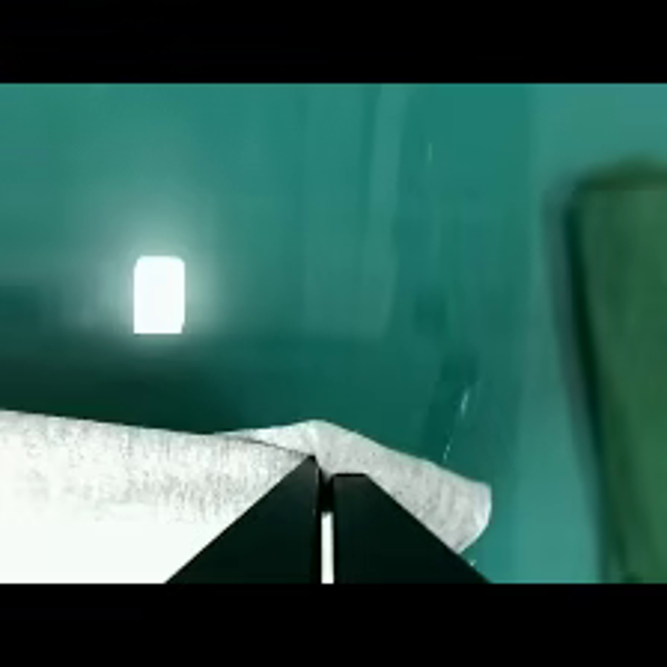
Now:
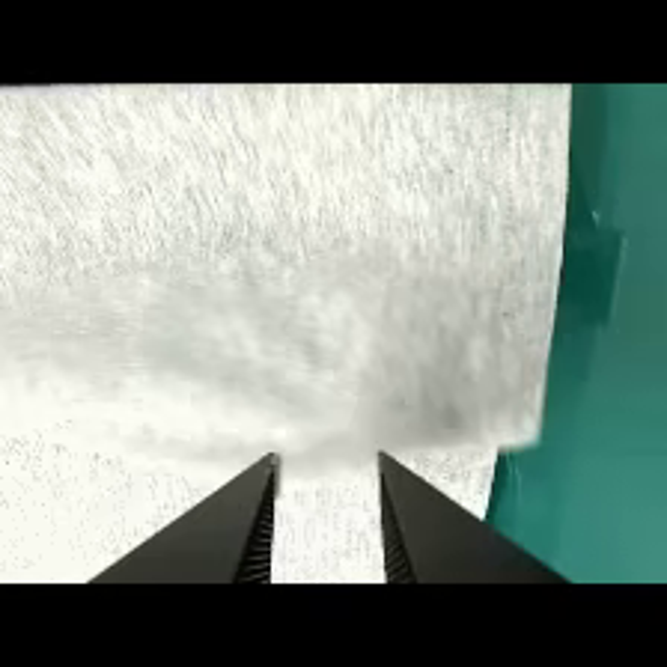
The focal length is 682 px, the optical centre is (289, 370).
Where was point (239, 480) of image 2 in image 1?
on the gripper
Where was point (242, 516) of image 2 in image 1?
on the gripper
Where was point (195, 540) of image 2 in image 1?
on the gripper
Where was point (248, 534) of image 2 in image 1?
on the gripper
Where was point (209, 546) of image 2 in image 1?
on the gripper
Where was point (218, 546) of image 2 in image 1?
on the gripper
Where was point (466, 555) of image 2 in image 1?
on the gripper
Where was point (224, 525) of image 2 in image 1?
on the gripper
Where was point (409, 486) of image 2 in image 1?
on the gripper
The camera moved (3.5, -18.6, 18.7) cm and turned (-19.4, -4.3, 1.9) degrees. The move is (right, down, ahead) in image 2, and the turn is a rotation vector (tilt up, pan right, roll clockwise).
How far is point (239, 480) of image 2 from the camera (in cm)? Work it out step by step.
Match in image 1: it moves with the camera, so can't triangulate
Estimated depth ≈ 14.8 cm
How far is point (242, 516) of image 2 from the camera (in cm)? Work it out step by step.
Match in image 1: it moves with the camera, so can't triangulate
Estimated depth ≈ 13.0 cm
